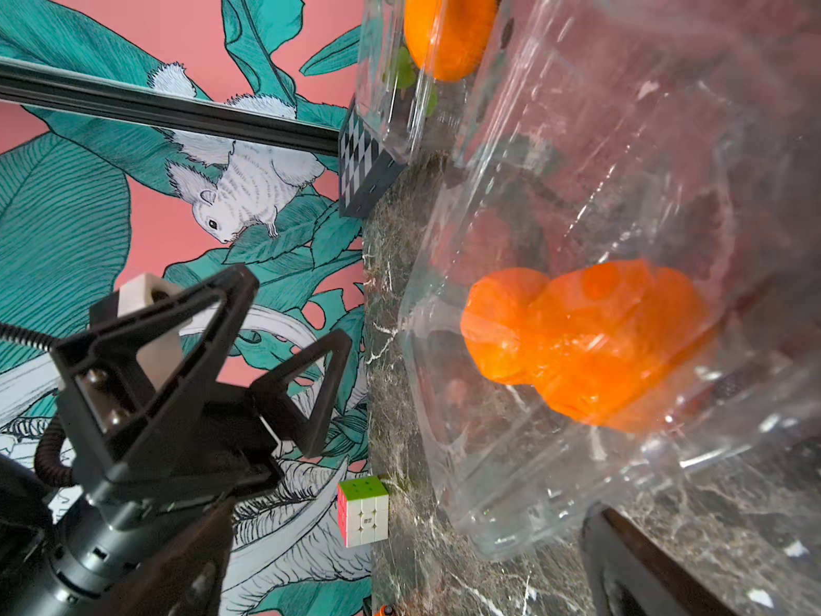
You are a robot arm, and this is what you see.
the container at x=682, y=154 left-right relation to gripper: right
sideways alignment to the orange at x=457, y=48: right by 30 mm
gripper line to the orange at x=457, y=48, vertical (wrist cam): up by 133 mm
the container at x=682, y=154 vertical alignment error from the gripper axis, hand camera: up by 81 mm
range to the container at x=682, y=154: 134 mm
